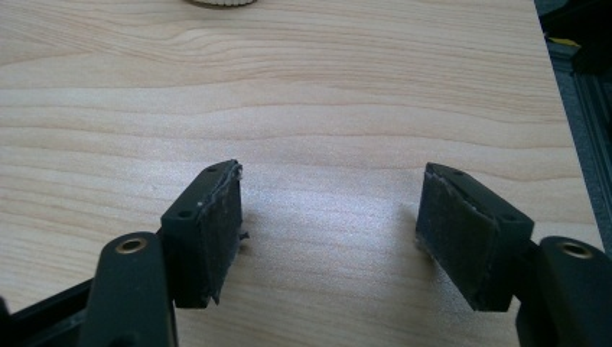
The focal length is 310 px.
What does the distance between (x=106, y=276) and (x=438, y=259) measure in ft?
0.247

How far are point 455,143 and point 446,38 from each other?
64mm

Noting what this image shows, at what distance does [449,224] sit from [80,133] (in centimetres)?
13.8

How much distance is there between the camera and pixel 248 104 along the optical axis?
133 millimetres

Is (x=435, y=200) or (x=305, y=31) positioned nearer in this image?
(x=435, y=200)

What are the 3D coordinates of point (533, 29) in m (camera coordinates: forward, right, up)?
(0.160, 0.117, 0.073)

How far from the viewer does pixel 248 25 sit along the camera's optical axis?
157 millimetres

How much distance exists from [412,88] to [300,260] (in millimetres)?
90

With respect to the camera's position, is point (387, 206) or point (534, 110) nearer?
point (387, 206)

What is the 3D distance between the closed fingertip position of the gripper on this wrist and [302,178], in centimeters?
1.2

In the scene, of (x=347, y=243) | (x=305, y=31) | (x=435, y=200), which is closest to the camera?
(x=435, y=200)

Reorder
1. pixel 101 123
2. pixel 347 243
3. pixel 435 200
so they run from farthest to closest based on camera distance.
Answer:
pixel 101 123 → pixel 347 243 → pixel 435 200

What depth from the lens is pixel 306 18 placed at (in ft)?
0.528

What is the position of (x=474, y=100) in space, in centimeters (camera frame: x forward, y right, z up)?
(13.6, 7.4, 3.2)

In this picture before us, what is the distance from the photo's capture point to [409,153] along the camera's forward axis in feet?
0.402

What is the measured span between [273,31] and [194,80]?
48 millimetres

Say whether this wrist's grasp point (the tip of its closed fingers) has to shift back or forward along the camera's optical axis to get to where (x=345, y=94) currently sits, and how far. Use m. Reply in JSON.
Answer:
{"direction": "forward", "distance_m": 0.024}

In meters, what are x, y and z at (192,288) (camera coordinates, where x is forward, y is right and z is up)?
(0.067, -0.024, -0.025)

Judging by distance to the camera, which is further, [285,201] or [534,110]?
[534,110]

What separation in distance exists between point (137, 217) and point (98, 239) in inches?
0.54

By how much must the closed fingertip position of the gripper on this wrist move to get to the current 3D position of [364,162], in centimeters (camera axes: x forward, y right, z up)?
(0.8, 1.4, 1.1)

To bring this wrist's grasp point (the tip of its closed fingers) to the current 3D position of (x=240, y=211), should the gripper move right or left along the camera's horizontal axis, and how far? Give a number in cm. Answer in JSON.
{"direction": "left", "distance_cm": 2.8}

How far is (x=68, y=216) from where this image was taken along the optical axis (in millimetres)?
108

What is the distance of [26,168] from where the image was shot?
11.7cm

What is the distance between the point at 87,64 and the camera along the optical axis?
143mm

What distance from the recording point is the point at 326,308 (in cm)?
9.6

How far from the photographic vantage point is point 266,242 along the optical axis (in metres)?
0.105
